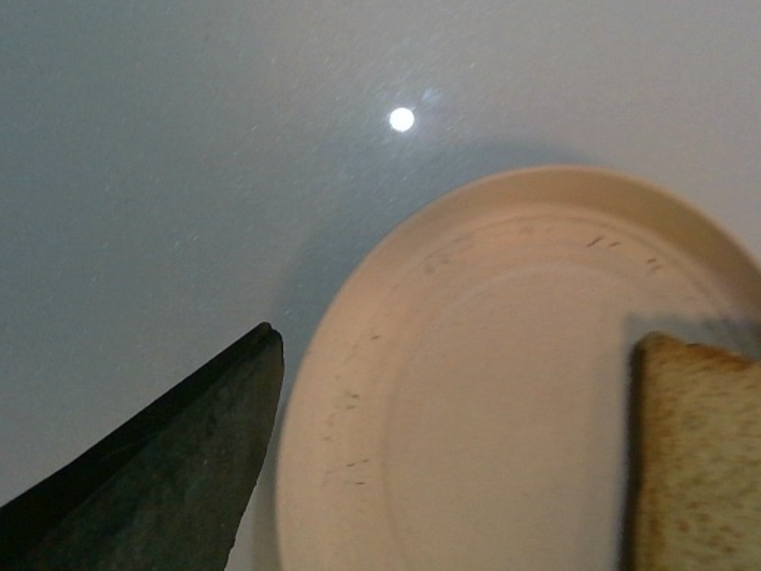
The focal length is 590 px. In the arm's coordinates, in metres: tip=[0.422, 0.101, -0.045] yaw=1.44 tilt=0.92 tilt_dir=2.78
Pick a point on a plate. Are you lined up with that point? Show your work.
Plate: at (454, 430)
Where the gripper would land, going straight down: (379, 400)
Offset right in the picture ~ 0.030 m
Offset up in the picture ~ -0.010 m
Picture right, in the arm's axes = (cos(yaw), sin(yaw)) = (cos(1.44), sin(1.44)) = (0.130, 0.991)
Picture up, in the arm's axes = (-sin(yaw), cos(yaw)) = (-0.991, 0.130)
Move = offset right * picture right + offset up * picture up = 0.030 * (0.130, 0.991) + (-0.010) * (-0.991, 0.130) = (0.014, 0.028) m
Target = tip + move = (0.422, 0.101) + (0.014, 0.028) = (0.436, 0.129) m
Length of the move = sqrt(0.014**2 + 0.028**2) = 0.031 m
Lined up (within 0.02 m)? 0.031 >= 0.02, so no
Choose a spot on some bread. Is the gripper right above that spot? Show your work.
Bread: at (720, 505)
Where the gripper would land, going straight down: (379, 400)
Offset right in the picture ~ 0.125 m
Offset up in the picture ~ -0.035 m
Picture right, in the arm's axes = (cos(yaw), sin(yaw)) = (cos(1.44), sin(1.44)) = (0.130, 0.991)
Picture up, in the arm's axes = (-sin(yaw), cos(yaw)) = (-0.991, 0.130)
Move = offset right * picture right + offset up * picture up = 0.125 * (0.130, 0.991) + (-0.035) * (-0.991, 0.130) = (0.051, 0.119) m
Target = tip + move = (0.422, 0.101) + (0.051, 0.119) = (0.473, 0.220) m
Length of the move = sqrt(0.051**2 + 0.119**2) = 0.129 m
Lined up (within 0.02 m)? 0.129 >= 0.02, so no
